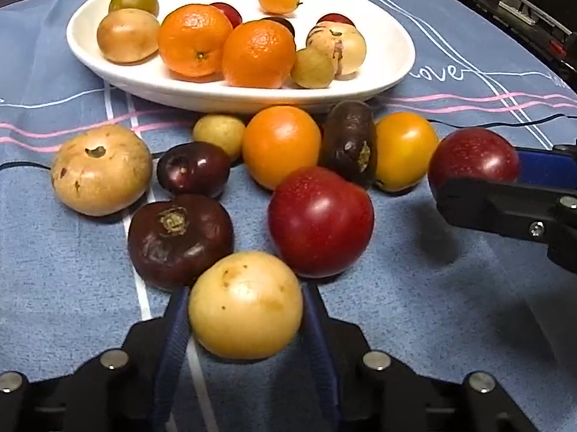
Answer false or true: the pale yellow fruit at <246, 314> is to the left of the red plum. Answer: True
If I drag the pale yellow fruit at <246, 314> straight toward the red plum, which way does it move in the image, right or left? Answer: Right
